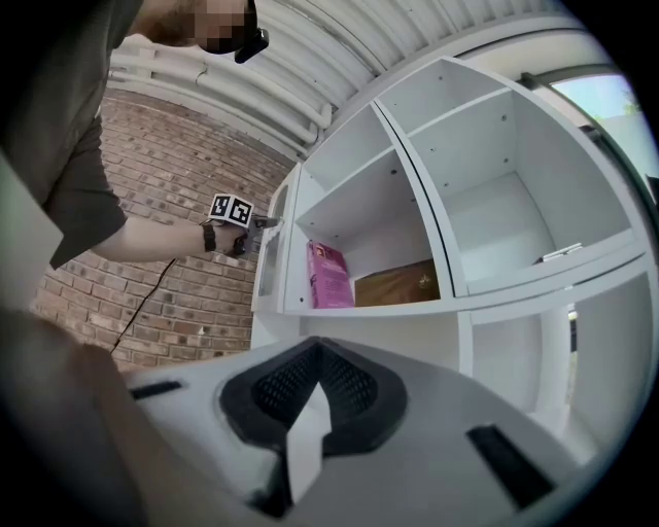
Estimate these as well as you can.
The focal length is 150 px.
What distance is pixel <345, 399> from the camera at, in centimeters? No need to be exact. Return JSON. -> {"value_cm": 7}
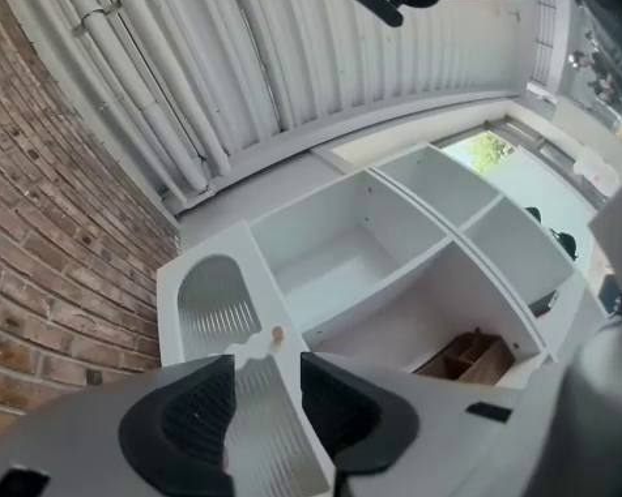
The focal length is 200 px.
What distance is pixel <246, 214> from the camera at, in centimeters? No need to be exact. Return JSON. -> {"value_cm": 106}
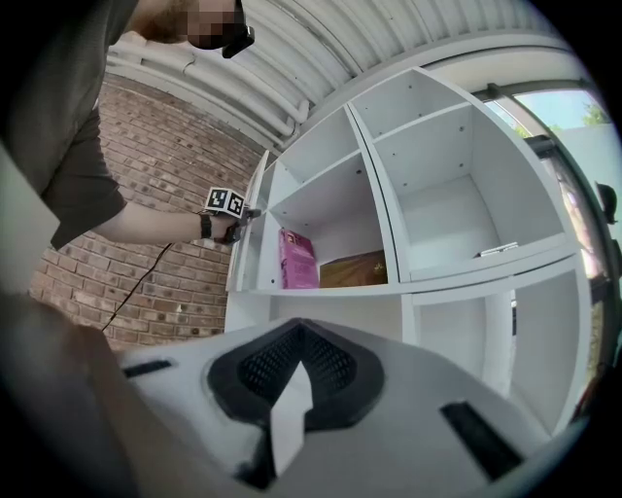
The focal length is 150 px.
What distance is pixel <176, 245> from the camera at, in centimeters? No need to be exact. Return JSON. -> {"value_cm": 60}
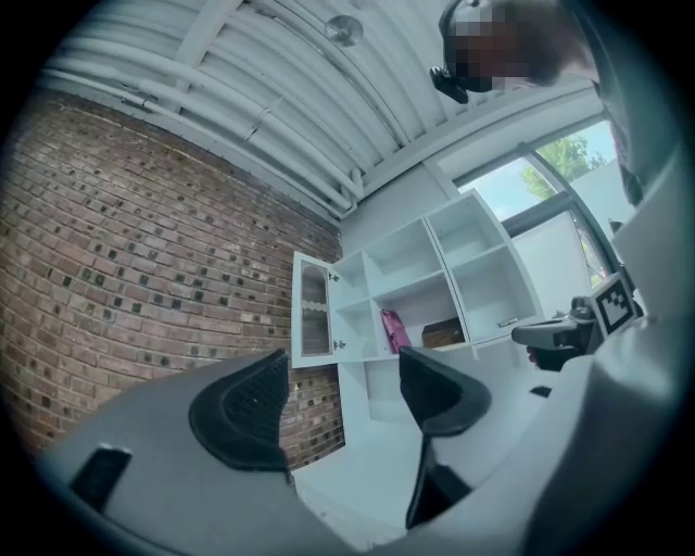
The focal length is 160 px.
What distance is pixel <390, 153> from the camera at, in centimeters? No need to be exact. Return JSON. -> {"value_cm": 135}
